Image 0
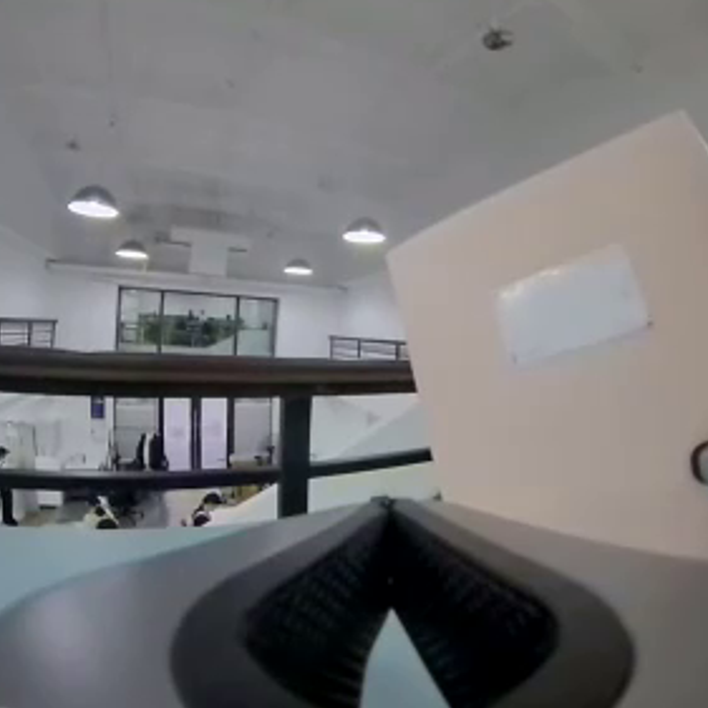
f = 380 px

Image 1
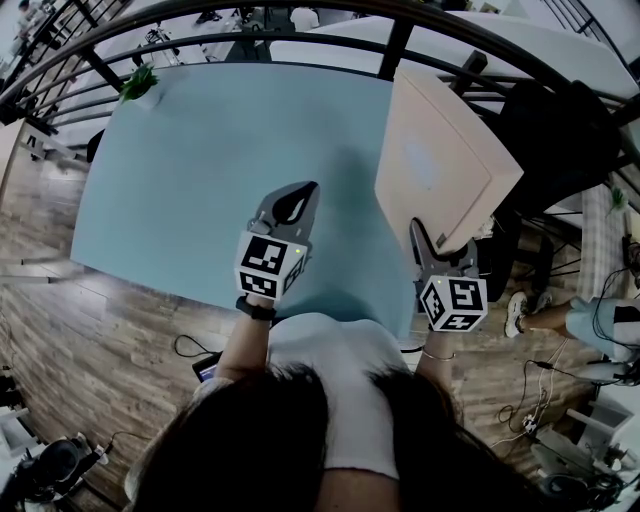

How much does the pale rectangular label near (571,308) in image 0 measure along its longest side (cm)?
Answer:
9.2
